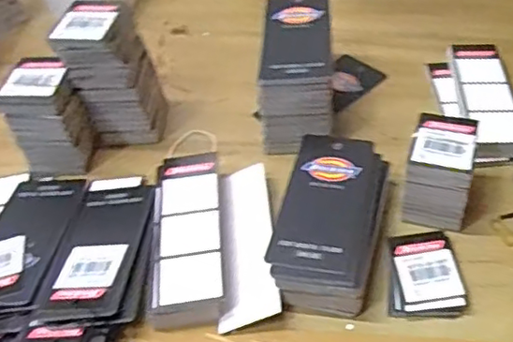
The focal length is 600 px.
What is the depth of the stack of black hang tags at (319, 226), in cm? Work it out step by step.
Edges: (347, 138), (308, 313)
Physical span ≈ 11.3 cm
Span in pixels = √((347 − 308)² + (313 − 138)²) = 179 px
Distance from the camera = focal length × physical span ÷ span in pixels = 600 × 11.3 ÷ 179 = 37.9 cm
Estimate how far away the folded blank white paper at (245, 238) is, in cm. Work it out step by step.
Edges: (251, 165), (251, 326)
Physical span ≈ 10.1 cm
Span in pixels = 326 − 165 = 161 px
Distance from the camera = focal length × physical span ÷ span in pixels = 600 × 10.1 ÷ 161 = 37.6 cm
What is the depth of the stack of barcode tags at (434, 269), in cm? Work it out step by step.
Edges: (429, 232), (429, 317)
Physical span ≈ 5.1 cm
Span in pixels = 317 − 232 = 85 px
Distance from the camera = focal length × physical span ÷ span in pixels = 600 × 5.1 ÷ 85 = 36.0 cm
